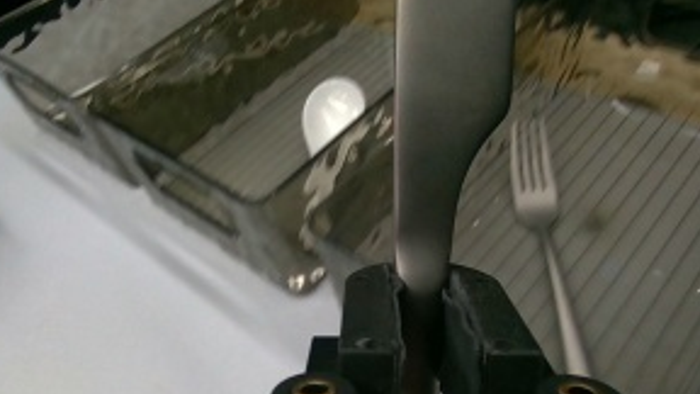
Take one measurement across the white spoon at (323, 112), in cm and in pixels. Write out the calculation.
Physical size ≈ 4.9 cm
Endpoints: (304, 130), (357, 83)
Size in pixels = sqrt((357 - 304)^2 + (130 - 83)^2) = 71 px
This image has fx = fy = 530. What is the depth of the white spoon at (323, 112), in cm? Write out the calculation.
Depth = focal length * physical size / size in pixels = 530 * 4.9 / 71 = 36.6 cm
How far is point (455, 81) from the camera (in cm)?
8.8
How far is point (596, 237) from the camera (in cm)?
28.4
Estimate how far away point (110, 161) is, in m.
0.354
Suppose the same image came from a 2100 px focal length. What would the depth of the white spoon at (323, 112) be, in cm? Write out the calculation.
Depth = focal length * physical size / size in pixels = 2100 * 4.9 / 71 = 144.9 cm
